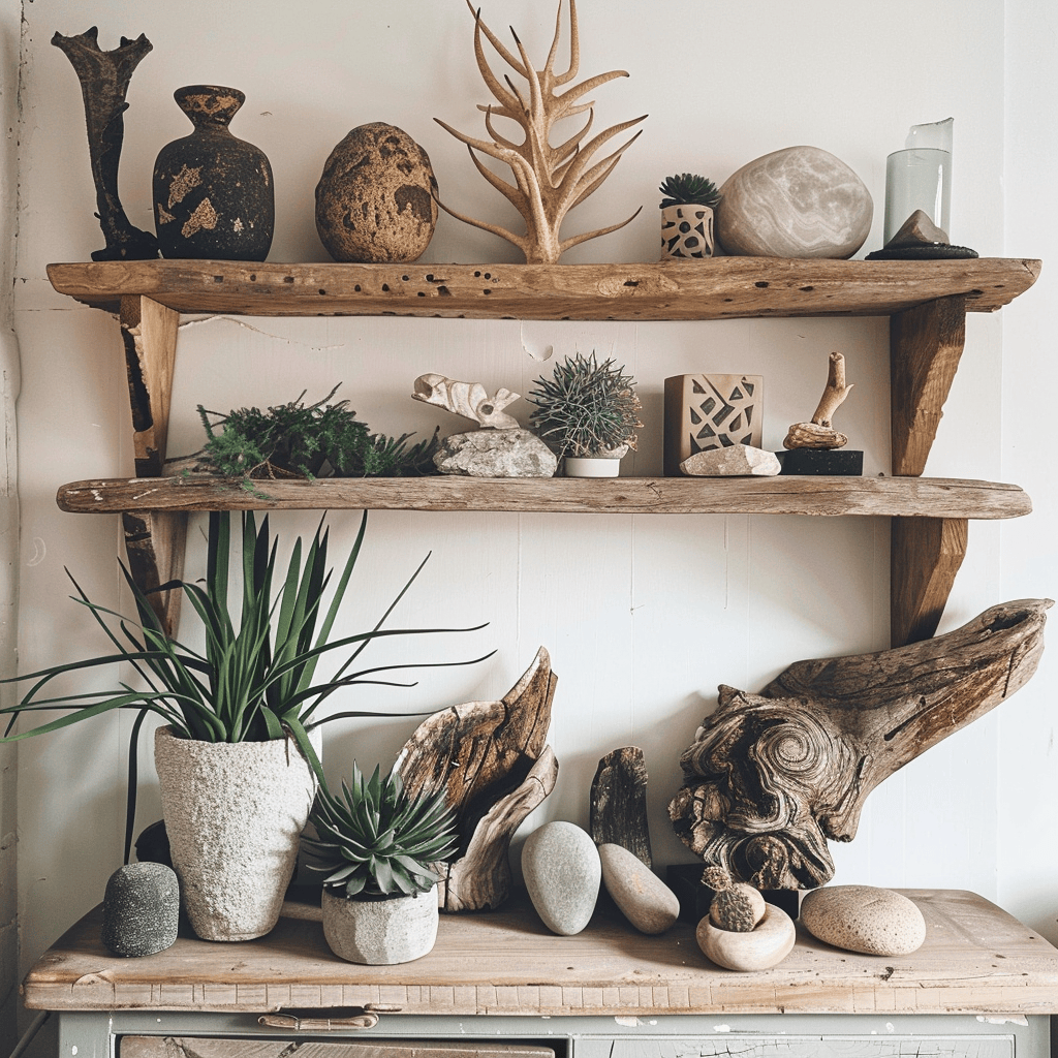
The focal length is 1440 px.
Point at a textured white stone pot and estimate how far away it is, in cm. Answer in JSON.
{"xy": [232, 829], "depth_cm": 144.0}
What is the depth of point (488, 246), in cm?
160.9
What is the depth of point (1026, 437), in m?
1.64
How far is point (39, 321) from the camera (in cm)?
160.9
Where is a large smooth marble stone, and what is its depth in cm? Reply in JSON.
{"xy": [794, 207], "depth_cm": 151.4}
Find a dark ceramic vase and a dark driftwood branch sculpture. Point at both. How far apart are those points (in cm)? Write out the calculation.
Dark ceramic vase: pixel (214, 184), depth ≈ 148.0 cm
Dark driftwood branch sculpture: pixel (837, 742), depth ≈ 155.2 cm
Gap in the image plane ≈ 87.5 cm
Depth gap = 155.2 − 148.0 = 7.2 cm
Distance = √(gap in the image plane² + depth gap²) = √(87.5² + 7.2²) = 87.8 cm
